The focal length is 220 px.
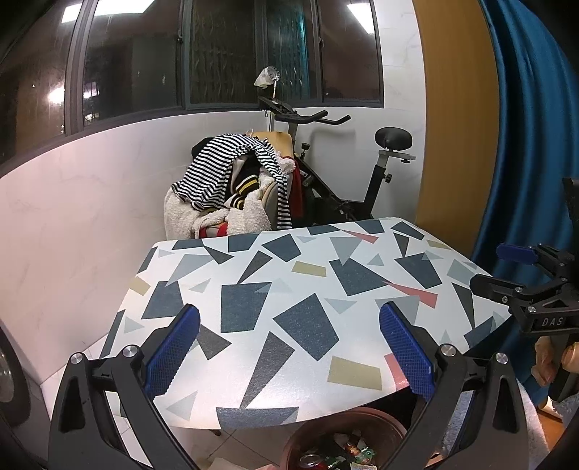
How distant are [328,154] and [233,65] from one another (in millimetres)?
1113

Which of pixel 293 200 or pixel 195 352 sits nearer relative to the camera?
pixel 195 352

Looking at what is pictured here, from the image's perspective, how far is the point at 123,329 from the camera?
14.10 inches

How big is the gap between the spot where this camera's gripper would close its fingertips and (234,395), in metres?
0.253

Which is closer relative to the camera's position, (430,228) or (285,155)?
(430,228)

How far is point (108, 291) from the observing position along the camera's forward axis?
2.847ft

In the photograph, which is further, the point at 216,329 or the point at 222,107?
the point at 222,107

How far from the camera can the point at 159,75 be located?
914 millimetres

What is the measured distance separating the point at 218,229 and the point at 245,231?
0.148 m

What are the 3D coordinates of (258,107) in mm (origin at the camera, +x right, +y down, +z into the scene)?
(-240, -1075, 1561)

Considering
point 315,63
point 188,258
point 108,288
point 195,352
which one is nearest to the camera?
point 195,352

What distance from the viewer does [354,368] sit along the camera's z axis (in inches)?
11.89

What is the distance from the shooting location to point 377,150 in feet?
4.137

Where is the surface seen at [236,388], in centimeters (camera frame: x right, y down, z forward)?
(-7.8, 22.6, 27.9)

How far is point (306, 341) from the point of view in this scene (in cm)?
35.9

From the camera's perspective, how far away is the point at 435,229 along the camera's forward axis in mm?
748

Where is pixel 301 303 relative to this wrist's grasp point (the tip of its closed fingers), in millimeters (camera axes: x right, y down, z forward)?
(29, 95, 315)

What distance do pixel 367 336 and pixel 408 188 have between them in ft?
3.909

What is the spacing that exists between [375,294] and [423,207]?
515 millimetres

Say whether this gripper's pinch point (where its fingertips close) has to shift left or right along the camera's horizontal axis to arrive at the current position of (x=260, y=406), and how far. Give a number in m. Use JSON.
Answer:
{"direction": "left", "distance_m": 0.039}

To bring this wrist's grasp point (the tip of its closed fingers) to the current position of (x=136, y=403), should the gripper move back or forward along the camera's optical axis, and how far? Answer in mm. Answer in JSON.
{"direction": "back", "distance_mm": 88}

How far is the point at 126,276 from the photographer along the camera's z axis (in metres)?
0.960

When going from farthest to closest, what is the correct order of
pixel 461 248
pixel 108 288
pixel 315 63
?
1. pixel 315 63
2. pixel 108 288
3. pixel 461 248

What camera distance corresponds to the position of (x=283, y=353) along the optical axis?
33.9 cm

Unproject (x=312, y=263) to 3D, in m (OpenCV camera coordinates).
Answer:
(0.065, 0.059, 0.573)

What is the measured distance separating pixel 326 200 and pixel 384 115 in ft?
2.214

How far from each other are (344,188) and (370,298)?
118.4 centimetres
